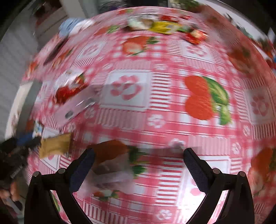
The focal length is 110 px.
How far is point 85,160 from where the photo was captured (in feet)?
0.275

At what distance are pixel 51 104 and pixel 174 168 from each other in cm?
25.2

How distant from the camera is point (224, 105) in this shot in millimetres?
125

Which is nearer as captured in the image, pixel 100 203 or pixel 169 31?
pixel 100 203

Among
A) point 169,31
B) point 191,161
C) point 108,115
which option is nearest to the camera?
point 191,161

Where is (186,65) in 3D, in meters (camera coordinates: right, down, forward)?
(0.083, -0.093, 0.157)

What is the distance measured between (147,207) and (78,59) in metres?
0.321

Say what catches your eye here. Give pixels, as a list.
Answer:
- clear packet (114, 172)

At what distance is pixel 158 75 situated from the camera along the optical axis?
15.4 cm

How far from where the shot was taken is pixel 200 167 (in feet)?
0.237

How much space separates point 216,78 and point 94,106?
0.210 meters

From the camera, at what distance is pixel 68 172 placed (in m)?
0.062

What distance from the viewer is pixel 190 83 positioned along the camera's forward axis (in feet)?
0.470

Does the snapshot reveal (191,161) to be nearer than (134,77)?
Yes

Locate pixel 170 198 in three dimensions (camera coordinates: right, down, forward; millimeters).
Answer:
(38, 97, 97)

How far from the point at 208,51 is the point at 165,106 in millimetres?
184

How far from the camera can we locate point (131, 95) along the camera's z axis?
14.7cm

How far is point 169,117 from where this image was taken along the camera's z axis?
0.131m
